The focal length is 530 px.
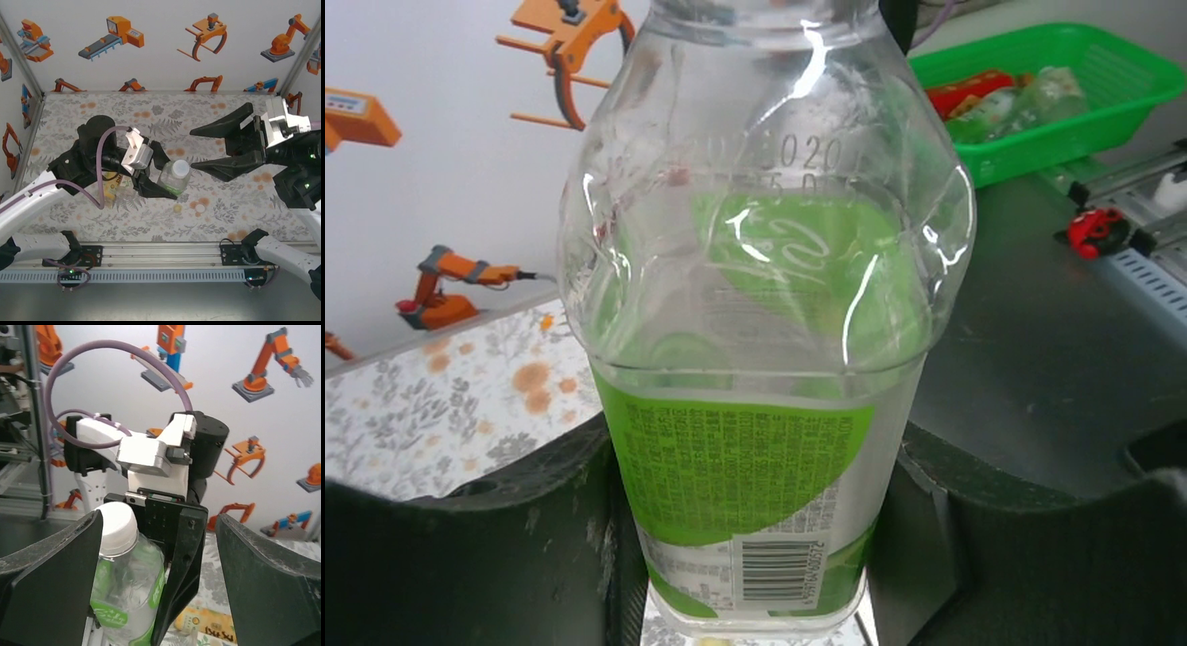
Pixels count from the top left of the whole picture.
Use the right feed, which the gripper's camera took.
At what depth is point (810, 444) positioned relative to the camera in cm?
7.5

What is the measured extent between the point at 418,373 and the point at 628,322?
29.58 inches

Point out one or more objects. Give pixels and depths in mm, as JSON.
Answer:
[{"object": "white-green label", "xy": [756, 335], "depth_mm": 69}]

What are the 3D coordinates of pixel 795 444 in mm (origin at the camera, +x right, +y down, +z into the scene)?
(6, 17, 75)

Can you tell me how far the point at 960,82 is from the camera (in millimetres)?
835

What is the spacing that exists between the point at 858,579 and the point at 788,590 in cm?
1.9

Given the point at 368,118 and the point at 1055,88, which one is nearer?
the point at 368,118

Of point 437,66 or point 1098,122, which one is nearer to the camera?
point 437,66

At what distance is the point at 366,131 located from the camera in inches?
22.94

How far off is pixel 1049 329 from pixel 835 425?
62.3cm

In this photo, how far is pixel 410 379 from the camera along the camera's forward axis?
0.684m

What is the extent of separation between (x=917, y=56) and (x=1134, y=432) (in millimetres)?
608

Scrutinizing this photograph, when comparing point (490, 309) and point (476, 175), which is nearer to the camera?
point (476, 175)

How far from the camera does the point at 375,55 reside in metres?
0.536

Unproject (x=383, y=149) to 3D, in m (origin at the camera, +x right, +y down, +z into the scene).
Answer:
(-0.423, -0.202, 0.601)

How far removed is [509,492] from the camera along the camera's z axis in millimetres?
70

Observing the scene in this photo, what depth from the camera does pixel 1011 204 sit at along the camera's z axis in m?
0.736

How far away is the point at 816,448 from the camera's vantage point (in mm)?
76
